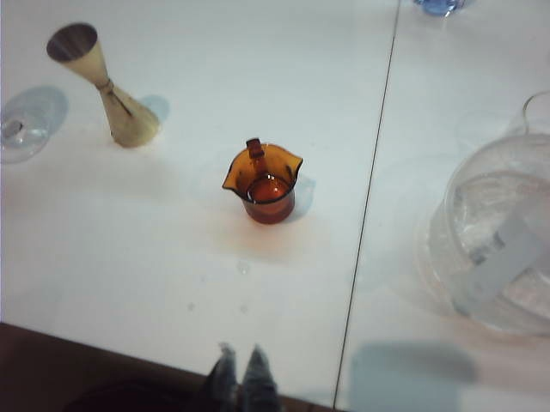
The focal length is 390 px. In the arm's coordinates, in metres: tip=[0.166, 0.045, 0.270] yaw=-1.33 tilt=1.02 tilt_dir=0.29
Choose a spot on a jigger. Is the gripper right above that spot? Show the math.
Jigger: pixel (103, 90)
Going straight down, the gripper lands at: (291, 388)
Error right in the image ≈ -0.175 m
Error up in the image ≈ 0.248 m
Image right, in the arm's axes = (cos(yaw), sin(yaw)) = (cos(-1.33), sin(-1.33)) = (0.238, -0.971)
Image up, in the arm's axes = (-sin(yaw), cos(yaw)) = (0.971, 0.238)
Move = error right × image right + error up × image up = -0.175 × (0.238, -0.971) + 0.248 × (0.971, 0.238) = (0.199, 0.229) m
Target = tip + move = (0.166, 0.045) + (0.199, 0.229) = (0.365, 0.274) m
Distance to move = √(0.199² + 0.229²) = 0.303 m
Lined up (within 0.02 m)? 0.303 ≥ 0.02, so no
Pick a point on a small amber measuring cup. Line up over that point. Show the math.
Small amber measuring cup: pixel (263, 185)
Going straight down, the gripper lands at: (291, 388)
Error right in the image ≈ -0.029 m
Error up in the image ≈ 0.180 m
Image right, in the arm's axes = (cos(yaw), sin(yaw)) = (cos(-1.33), sin(-1.33)) = (0.238, -0.971)
Image up, in the arm's axes = (-sin(yaw), cos(yaw)) = (0.971, 0.238)
Move = error right × image right + error up × image up = -0.029 × (0.238, -0.971) + 0.180 × (0.971, 0.238) = (0.168, 0.071) m
Target = tip + move = (0.166, 0.045) + (0.168, 0.071) = (0.334, 0.116) m
Distance to move = √(0.168² + 0.071²) = 0.182 m
Lined up before the move (within 0.02 m)? 0.182 ≥ 0.02, so no
